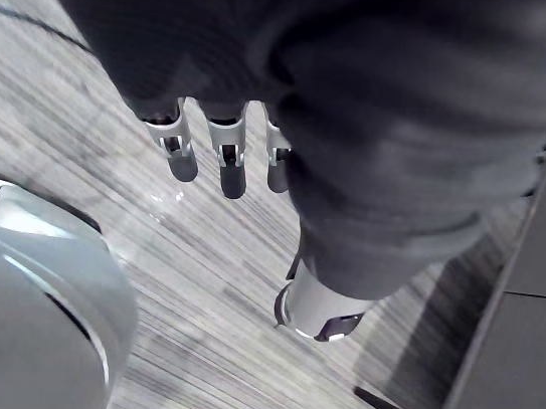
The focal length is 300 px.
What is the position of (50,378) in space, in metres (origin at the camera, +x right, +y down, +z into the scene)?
(-0.136, 0.106, 0.176)

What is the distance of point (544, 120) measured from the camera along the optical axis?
0.049 metres

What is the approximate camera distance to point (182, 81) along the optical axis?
0.084 metres

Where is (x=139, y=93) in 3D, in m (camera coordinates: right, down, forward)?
(-0.040, -0.033, 0.094)

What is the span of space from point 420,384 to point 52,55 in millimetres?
1240

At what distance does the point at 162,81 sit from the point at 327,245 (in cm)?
6.2

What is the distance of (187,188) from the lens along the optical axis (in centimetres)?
60.0

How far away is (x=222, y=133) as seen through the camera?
0.153 m

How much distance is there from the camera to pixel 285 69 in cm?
6.3

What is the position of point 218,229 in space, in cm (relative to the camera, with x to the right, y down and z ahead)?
(-11.3, 5.3, 62.5)

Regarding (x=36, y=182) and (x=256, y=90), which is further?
(x=36, y=182)

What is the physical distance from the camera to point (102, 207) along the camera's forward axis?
52.9 cm

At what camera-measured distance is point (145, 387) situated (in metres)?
0.549

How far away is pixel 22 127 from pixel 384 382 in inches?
40.70

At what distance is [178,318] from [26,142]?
1.286 feet

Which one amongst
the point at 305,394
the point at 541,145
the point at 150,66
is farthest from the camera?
the point at 305,394

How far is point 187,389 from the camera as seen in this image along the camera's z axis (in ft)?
1.925

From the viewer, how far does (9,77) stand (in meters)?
0.483

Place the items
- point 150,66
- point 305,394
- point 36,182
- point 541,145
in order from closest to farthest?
point 541,145 < point 150,66 < point 36,182 < point 305,394

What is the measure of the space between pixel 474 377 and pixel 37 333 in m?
0.686

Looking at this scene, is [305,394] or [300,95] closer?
[300,95]

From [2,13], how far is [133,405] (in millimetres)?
690

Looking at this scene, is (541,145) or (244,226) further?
(244,226)
